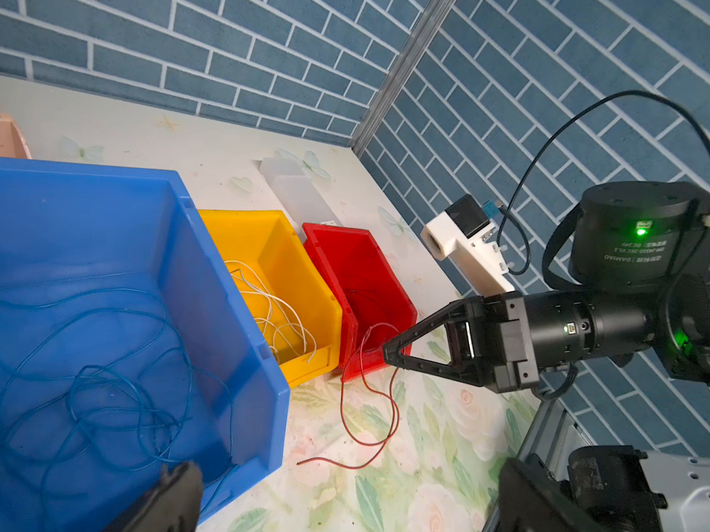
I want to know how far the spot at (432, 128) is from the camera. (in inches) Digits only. 28.7
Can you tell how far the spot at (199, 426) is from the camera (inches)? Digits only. 10.0
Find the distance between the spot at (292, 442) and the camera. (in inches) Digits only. 11.4
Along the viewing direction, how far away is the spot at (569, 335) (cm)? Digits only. 22.6
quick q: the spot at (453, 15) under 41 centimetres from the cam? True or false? False.
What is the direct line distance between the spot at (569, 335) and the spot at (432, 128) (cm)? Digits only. 60.4
